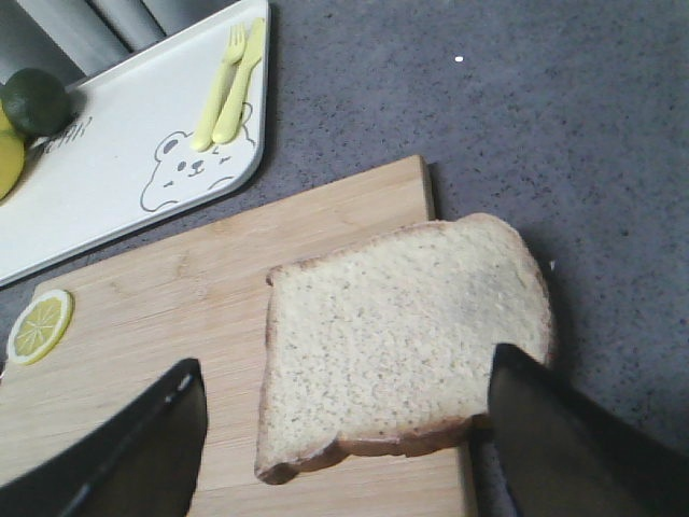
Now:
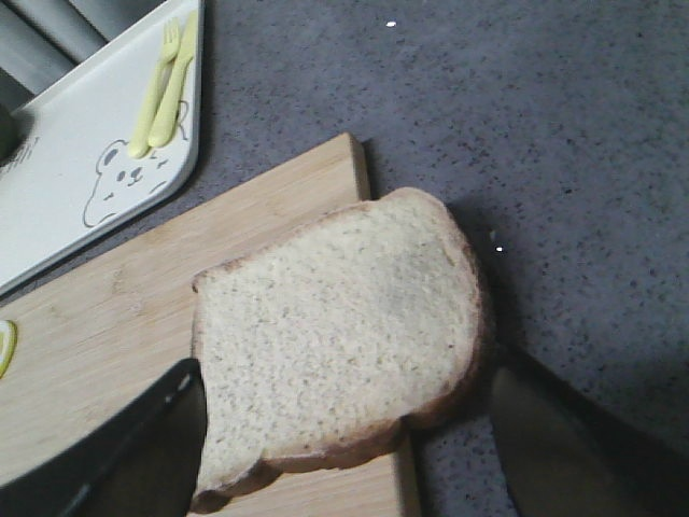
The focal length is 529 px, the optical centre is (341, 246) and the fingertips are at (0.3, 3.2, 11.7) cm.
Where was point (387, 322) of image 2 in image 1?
[460, 331]
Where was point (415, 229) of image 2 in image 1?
[489, 252]
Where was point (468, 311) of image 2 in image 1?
[539, 330]
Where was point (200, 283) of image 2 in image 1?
[275, 277]
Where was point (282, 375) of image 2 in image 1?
[357, 367]
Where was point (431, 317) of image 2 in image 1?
[503, 331]
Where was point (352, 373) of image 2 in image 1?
[426, 372]
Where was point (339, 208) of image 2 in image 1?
[415, 224]
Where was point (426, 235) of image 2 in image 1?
[500, 258]
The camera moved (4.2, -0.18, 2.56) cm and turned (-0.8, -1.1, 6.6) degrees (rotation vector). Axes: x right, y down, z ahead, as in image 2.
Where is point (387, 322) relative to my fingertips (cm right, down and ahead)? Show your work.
In image 1: (460, 331)
Lens distortion: small
Corrected for the turn = (460, 331) rotated by (0.8, 1.1, -6.6) degrees = (479, 309)
Shift in x = 479 - 387 = 92 px
Pixels from centre = 479 - 341 = 138 px
Depth = (focal length * move right - pixels from centre * move ahead) / shift = (529 * 4.2 - 138 * 2.56) / 92 = (2221.8 - 353.28) / 92 = 1868.52 / 92 = 20.3 cm
Right of the camera = (x - centre x) * depth / focal length = (387 - 341) * 20.3 / 529 = 1.8 cm
Down from the camera = (y - centre y) * depth / focal length = (322 - 246) * 20.3 / 529 = 2.9 cm
From the fingertips = (right, down, depth) - fingertips = (1.8, 2.9, 20.3) - (0.3, 3.2, 11.7) = (1.5, -0.3, 8.6) cm
Would closing now pinch that exact spot? no
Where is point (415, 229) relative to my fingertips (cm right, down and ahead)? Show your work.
In image 1: (489, 252)
Lens distortion: small
Corrected for the turn = (489, 252) rotated by (0.8, 1.1, -6.6) degrees = (499, 227)
Shift in x = 499 - 415 = 84 px
Pixels from centre = 499 - 341 = 158 px
Depth = (focal length * move right - pixels from centre * move ahead) / shift = (529 * 4.2 - 158 * 2.56) / 84 = (2221.8 - 404.48) / 84 = 1817.32 / 84 = 21.6 cm
Right of the camera = (x - centre x) * depth / focal length = (415 - 341) * 21.6 / 529 = 3.0 cm
Down from the camera = (y - centre y) * depth / focal length = (229 - 246) * 21.6 / 529 = -0.7 cm
From the fingertips = (right, down, depth) - fingertips = (3.0, -0.7, 21.6) - (0.3, 3.2, 11.7) = (2.7, -3.9, 9.9) cm
Would closing now pinch that exact spot? no
